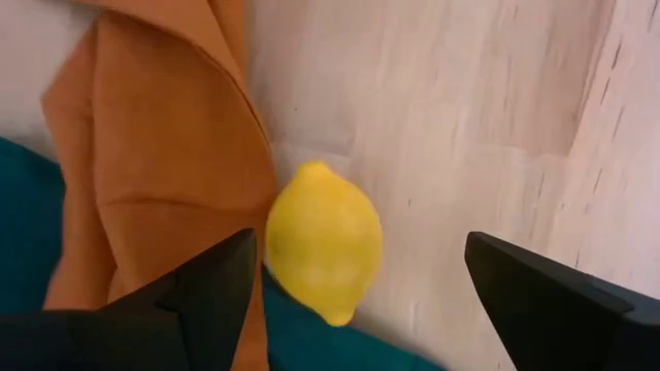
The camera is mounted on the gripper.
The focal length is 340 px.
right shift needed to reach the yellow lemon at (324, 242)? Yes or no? no
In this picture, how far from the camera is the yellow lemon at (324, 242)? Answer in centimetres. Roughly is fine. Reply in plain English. Estimated at 11 cm.
